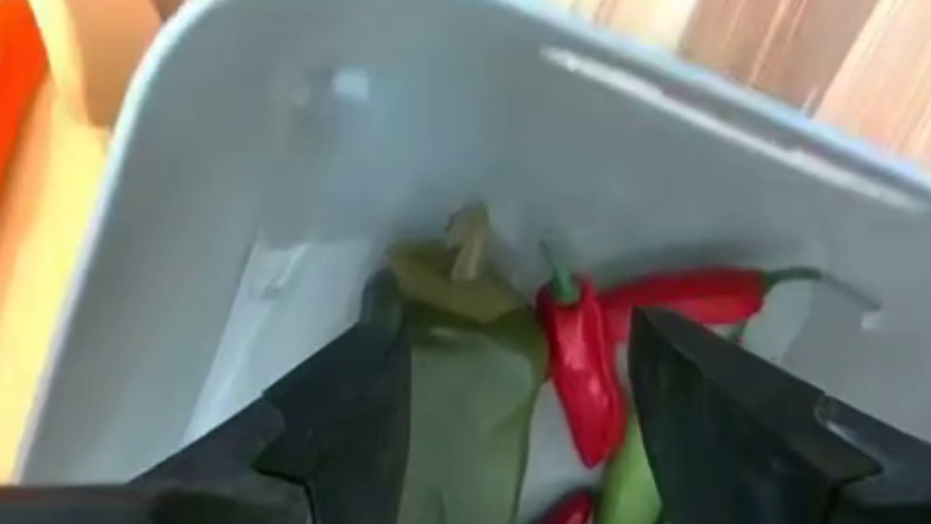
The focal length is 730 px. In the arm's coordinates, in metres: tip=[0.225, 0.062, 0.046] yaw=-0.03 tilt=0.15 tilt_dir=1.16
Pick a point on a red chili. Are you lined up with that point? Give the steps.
Red chili: pixel (570, 309)
Going straight down, the gripper lands at: (500, 284)
Gap right in the picture ~ 0.015 m
Gap up in the picture ~ -0.008 m
Picture right, in the arm's axes = (cos(yaw), sin(yaw)) = (cos(-0.03), sin(-0.03)) = (1.000, -0.030)
Picture up, in the arm's axes = (-sin(yaw), cos(yaw)) = (0.030, 1.000)
Move = gap right * picture right + gap up * picture up = 0.015 * (1.000, -0.030) + (-0.008) * (0.030, 1.000) = (0.015, -0.008) m
Goal = tip + move = (0.225, 0.062) + (0.015, -0.008) = (0.240, 0.054) m
Length of the move = sqrt(0.015**2 + (-0.008)**2) = 0.017 m
Lined up (within 0.02 m)? 0.017 < 0.02, so yes
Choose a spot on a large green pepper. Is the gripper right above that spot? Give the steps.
Large green pepper: pixel (444, 300)
Going straight down, the gripper lands at: (500, 284)
Gap right in the picture ~ -0.011 m
Gap up in the picture ~ -0.002 m
Picture right, in the arm's axes = (cos(yaw), sin(yaw)) = (cos(-0.03), sin(-0.03)) = (1.000, -0.030)
Picture up, in the arm's axes = (-sin(yaw), cos(yaw)) = (0.030, 1.000)
Move = gap right * picture right + gap up * picture up = -0.011 * (1.000, -0.030) + (-0.002) * (0.030, 1.000) = (-0.011, -0.002) m
Goal = tip + move = (0.225, 0.062) + (-0.011, -0.002) = (0.214, 0.060) m
Length of the move = sqrt((-0.011)**2 + (-0.002)**2) = 0.011 m
Lined up (within 0.02 m)? 0.011 < 0.02, so yes
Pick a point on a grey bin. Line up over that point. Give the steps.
Grey bin: pixel (365, 93)
Going straight down, the gripper lands at: (500, 284)
Gap right in the picture ~ -0.026 m
Gap up in the picture ~ 0.035 m
Picture right, in the arm's axes = (cos(yaw), sin(yaw)) = (cos(-0.03), sin(-0.03)) = (1.000, -0.030)
Picture up, in the arm's axes = (-sin(yaw), cos(yaw)) = (0.030, 1.000)
Move = gap right * picture right + gap up * picture up = -0.026 * (1.000, -0.030) + 0.035 * (0.030, 1.000) = (-0.025, 0.036) m
Goal = tip + move = (0.225, 0.062) + (-0.025, 0.036) = (0.200, 0.098) m
Length of the move = sqrt((-0.025)**2 + 0.036**2) = 0.044 m
Lined up before the move (within 0.02 m)? 0.044 >= 0.02, so no
